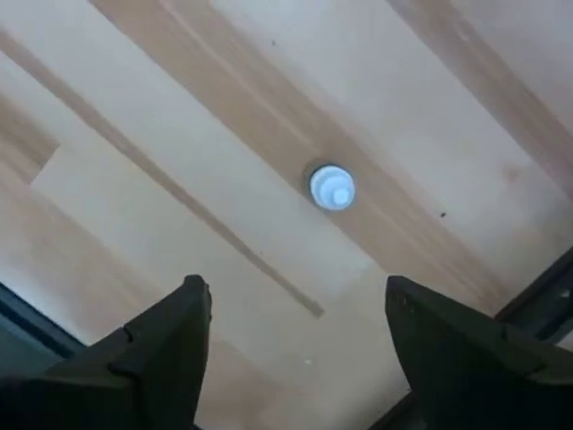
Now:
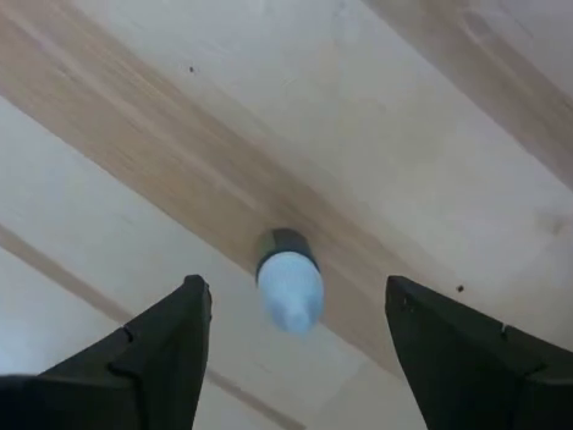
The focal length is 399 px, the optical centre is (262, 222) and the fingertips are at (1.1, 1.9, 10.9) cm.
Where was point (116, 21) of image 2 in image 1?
[226, 5]
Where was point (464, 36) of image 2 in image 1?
[455, 33]
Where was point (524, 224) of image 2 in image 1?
[490, 171]
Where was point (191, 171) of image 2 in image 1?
[264, 113]
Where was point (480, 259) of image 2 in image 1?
[459, 194]
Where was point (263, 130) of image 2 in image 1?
[317, 88]
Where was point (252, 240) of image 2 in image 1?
[302, 165]
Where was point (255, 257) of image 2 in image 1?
[302, 178]
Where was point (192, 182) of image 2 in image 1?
[264, 121]
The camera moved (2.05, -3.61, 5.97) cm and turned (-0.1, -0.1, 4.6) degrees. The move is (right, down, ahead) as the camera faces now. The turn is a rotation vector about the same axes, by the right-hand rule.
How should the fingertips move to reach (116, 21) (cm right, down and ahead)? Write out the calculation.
Match in image 1: (226, 5)
Lens distortion: small
With the camera's turn undone = (226, 5) rotated by (0.1, 0.1, -4.6) degrees = (209, 8)
Parallax in x = 209 − 116 = 93 px
Pixels from centre = 209 − 262 = -53 px
Depth = (focal length × move right − pixels from centre × move ahead) ÷ parallax = (399 × 2.05 − (-53) × 5.97) ÷ 93 = (817.95 − (-316.41)) ÷ 93 = 1134.36 ÷ 93 = 12.2 cm
Right of the camera = (x − centre x) × depth ÷ focal length = (116 − 262) × 12.2 ÷ 399 = -4.5 cm
Down from the camera = (y − centre y) × depth ÷ focal length = (21 − 222) × 12.2 ÷ 399 = -6.1 cm
Offset = (right, down, depth) − fingertips = (-4.5, -6.1, 12.2) − (1.1, 1.9, 10.9) = (-5.6, -8.0, 1.3) cm
Between the fingers? no
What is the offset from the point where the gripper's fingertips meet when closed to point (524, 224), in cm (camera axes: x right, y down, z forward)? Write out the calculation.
Match in image 1: (490, 171)
Lens distortion: small
With the camera's turn undone = (490, 171) rotated by (0.1, 0.1, -4.6) degrees = (486, 152)
Parallax in y = 152 − 224 = -72 px
Pixels from centre = 152 − 222 = -70 px
Depth = (focal length × move down − pixels from centre × move ahead) ÷ parallax = (399 × (-3.61) − (-70) × 5.97) ÷ (-72) = (-1440.39 − (-417.9)) ÷ (-72) = -1022.49 ÷ (-72) = 14.2 cm
Right of the camera ≈ 9.5 cm
Down from the camera ≈ 0.0 cm
Offset = (right, down, depth) − fingertips = (9.5, 0.0, 14.2) − (1.1, 1.9, 10.9) = (8.4, -1.9, 3.3) cm
Between the fingers? no
